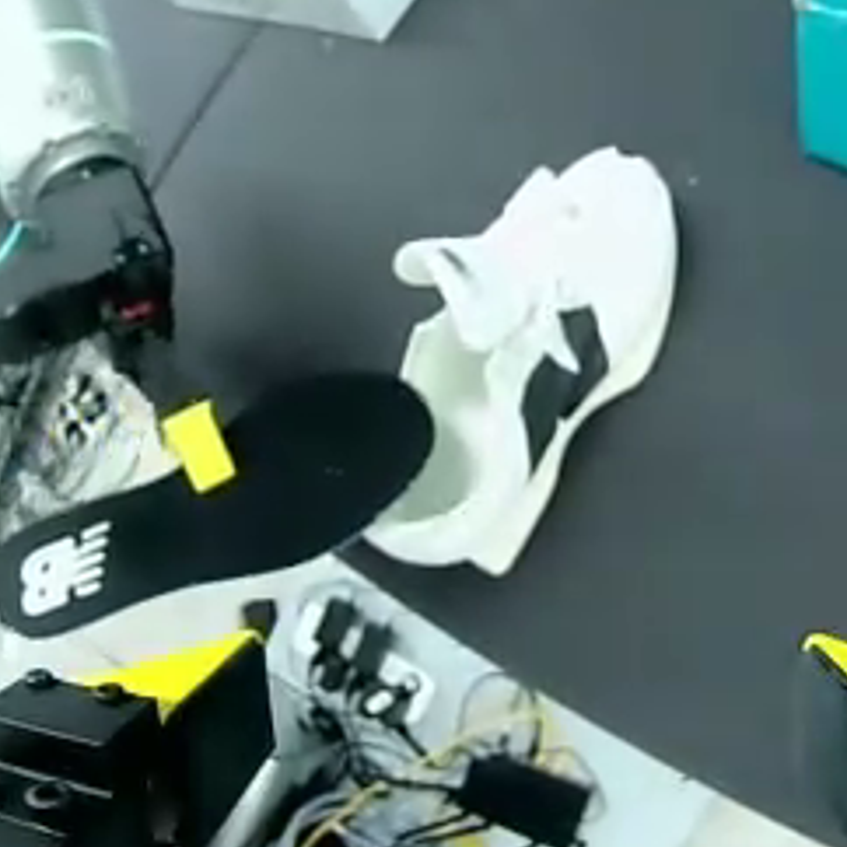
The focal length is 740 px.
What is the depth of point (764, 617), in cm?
41.9
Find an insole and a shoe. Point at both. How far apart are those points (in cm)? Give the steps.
Insole: pixel (334, 446), depth ≈ 38.4 cm
Shoe: pixel (551, 316), depth ≈ 41.6 cm
Gap in the image plane ≈ 13.5 cm
Depth gap = 41.6 - 38.4 = 3.2 cm
Total distance = √(gap in the image plane² + depth gap²) = √(13.5² + 3.2²) = 13.9 cm
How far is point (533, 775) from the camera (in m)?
1.043
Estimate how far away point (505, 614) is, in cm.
47.1
